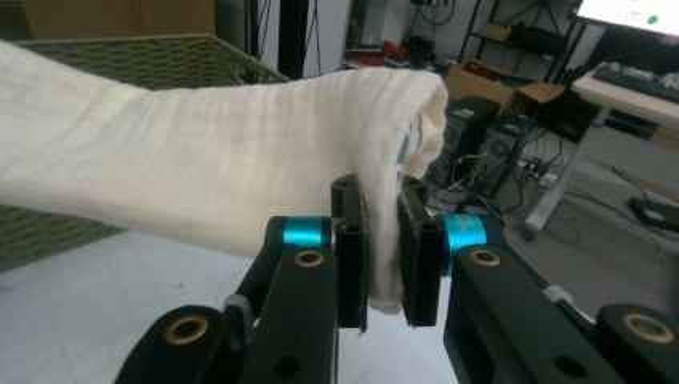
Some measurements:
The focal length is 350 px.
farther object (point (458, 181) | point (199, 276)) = Point (458, 181).
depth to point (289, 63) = 1.39 metres.
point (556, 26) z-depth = 2.61 metres.
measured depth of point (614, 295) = 1.31 metres.
